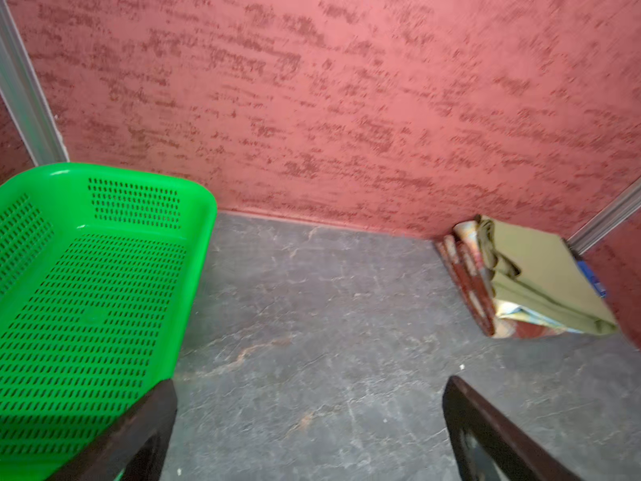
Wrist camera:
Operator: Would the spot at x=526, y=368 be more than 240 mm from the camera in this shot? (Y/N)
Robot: Y.
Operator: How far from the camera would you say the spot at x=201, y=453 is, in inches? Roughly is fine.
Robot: 11 in or so.
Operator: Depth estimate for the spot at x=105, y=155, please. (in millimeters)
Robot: The camera is 471 mm from the spot at x=105, y=155.
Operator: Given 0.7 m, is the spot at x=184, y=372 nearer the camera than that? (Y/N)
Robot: Y.
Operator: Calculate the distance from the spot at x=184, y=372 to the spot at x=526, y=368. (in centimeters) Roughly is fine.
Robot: Roughly 55 cm.
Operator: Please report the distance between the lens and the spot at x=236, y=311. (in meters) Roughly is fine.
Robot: The depth is 0.41 m.
